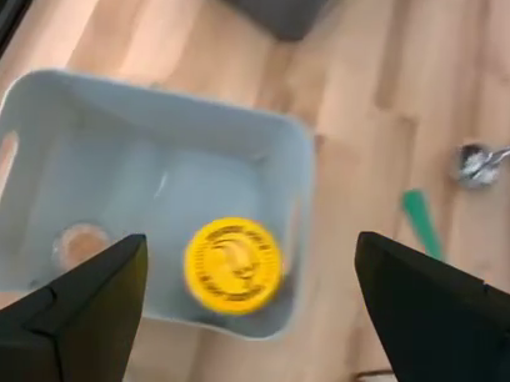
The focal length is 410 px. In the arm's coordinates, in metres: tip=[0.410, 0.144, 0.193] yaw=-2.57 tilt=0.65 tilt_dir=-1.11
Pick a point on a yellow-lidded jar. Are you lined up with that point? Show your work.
Yellow-lidded jar: at (233, 261)
Where the gripper would land if lowered vertically: (220, 273)
Gap right in the picture ≈ 0.006 m
Gap up in the picture ≈ 0.006 m
Picture right, in the arm's axes = (cos(yaw), sin(yaw)) = (cos(-2.57), sin(-2.57)) = (-0.841, -0.541)
Picture up, in the arm's axes = (-sin(yaw), cos(yaw)) = (0.541, -0.841)
Move = gap right · picture right + gap up · picture up = 0.006 · (-0.841, -0.541) + 0.006 · (0.541, -0.841) = (-0.002, -0.008) m
Goal = tip + move = (0.410, 0.144) + (-0.002, -0.008) = (0.408, 0.136) m
Length of the move = √((-0.002)² + (-0.008)²) = 0.008 m
Lined up (within 0.02 m)? 0.008 < 0.02, so yes
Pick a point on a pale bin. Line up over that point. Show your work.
Pale bin: at (294, 169)
Where the gripper would land if lowered vertically: (220, 273)
Gap right in the picture ≈ 0.056 m
Gap up in the picture ≈ 0.074 m
Picture right, in the arm's axes = (cos(yaw), sin(yaw)) = (cos(-2.57), sin(-2.57)) = (-0.841, -0.541)
Picture up, in the arm's axes = (-sin(yaw), cos(yaw)) = (0.541, -0.841)
Move = gap right · picture right + gap up · picture up = 0.056 · (-0.841, -0.541) + 0.074 · (0.541, -0.841) = (-0.007, -0.093) m
Goal = tip + move = (0.410, 0.144) + (-0.007, -0.093) = (0.403, 0.051) m
Length of the move = √((-0.007)² + (-0.093)²) = 0.093 m
Lined up to begin with (within 0.02 m)? 0.093 ≥ 0.02, so no
